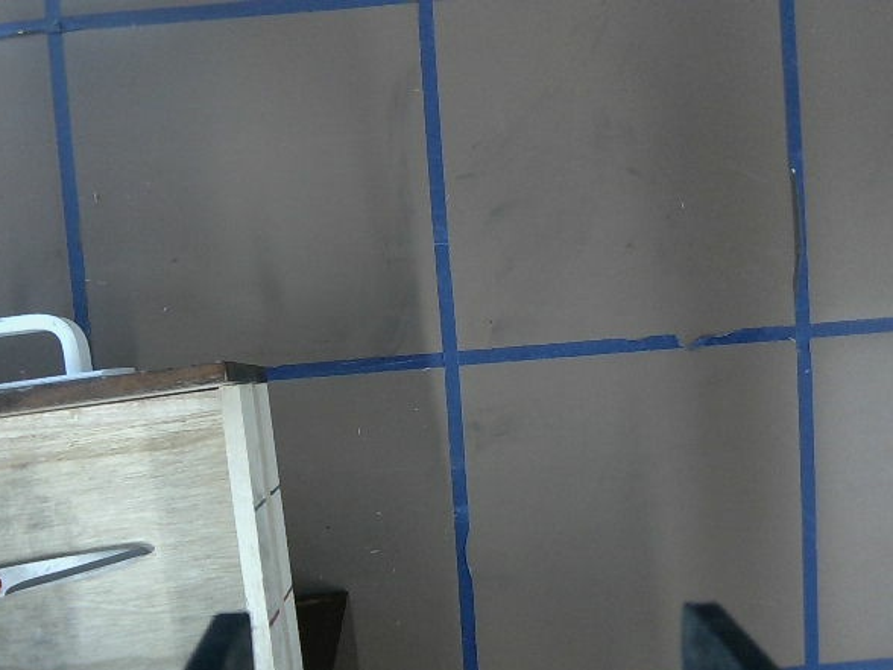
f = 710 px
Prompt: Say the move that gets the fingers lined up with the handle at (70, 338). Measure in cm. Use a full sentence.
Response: In the plane at right angles to the fingers, the tool must move to align with the handle at (70, 338) by 16.9 cm left and 5.4 cm up.

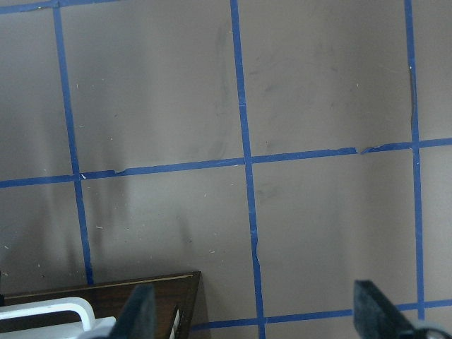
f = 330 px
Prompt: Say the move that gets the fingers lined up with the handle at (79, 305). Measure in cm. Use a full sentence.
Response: In the plane at right angles to the fingers, the tool must move to align with the handle at (79, 305) by 17.2 cm left and 10.6 cm down.

